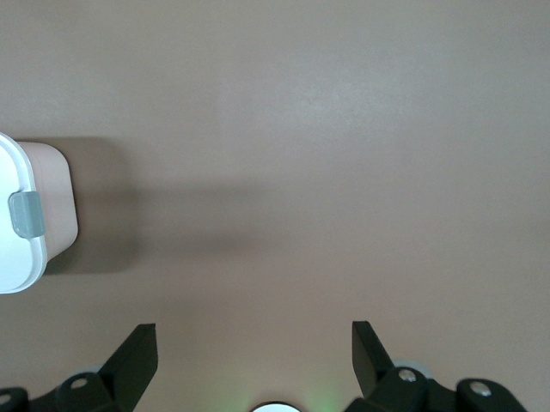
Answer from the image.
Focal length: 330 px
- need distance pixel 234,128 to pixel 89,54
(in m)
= 0.273
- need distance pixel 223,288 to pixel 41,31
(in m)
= 0.547
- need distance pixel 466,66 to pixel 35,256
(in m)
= 0.744
